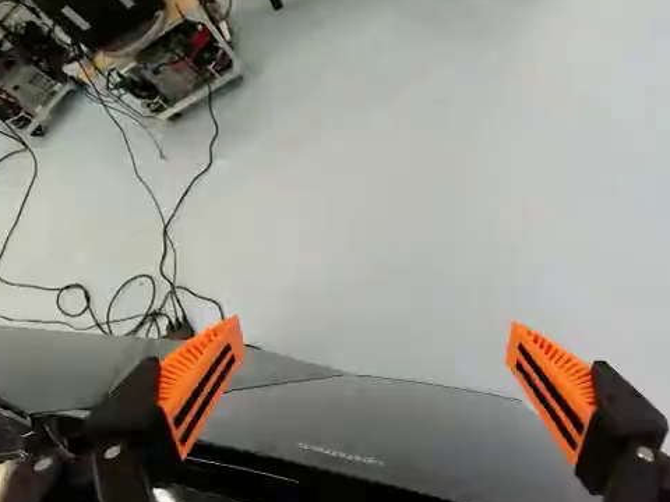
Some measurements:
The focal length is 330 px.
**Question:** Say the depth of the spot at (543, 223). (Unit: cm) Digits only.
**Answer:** 91.0

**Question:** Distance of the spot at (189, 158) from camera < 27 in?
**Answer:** No

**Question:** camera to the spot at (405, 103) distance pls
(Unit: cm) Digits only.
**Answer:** 121.4

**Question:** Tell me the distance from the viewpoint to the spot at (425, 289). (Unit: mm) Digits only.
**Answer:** 982

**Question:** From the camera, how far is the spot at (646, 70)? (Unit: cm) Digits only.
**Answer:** 92.8

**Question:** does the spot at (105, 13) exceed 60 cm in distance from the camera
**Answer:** Yes

